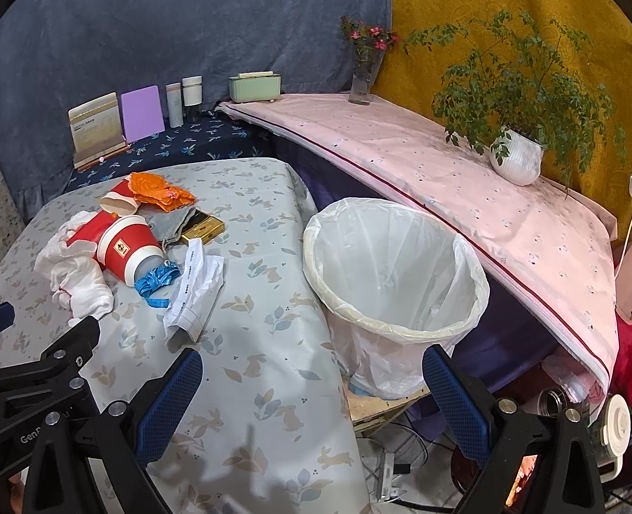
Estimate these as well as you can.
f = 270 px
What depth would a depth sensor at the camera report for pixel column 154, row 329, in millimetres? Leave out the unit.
233
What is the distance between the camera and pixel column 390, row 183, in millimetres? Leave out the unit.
448
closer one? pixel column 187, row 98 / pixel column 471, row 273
pixel column 471, row 273
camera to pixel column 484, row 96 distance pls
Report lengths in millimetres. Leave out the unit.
500
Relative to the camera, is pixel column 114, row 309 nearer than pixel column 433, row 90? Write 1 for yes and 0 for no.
1
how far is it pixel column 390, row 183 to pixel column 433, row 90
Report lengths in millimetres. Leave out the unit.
798
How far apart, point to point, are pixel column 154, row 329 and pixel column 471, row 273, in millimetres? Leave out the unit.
383
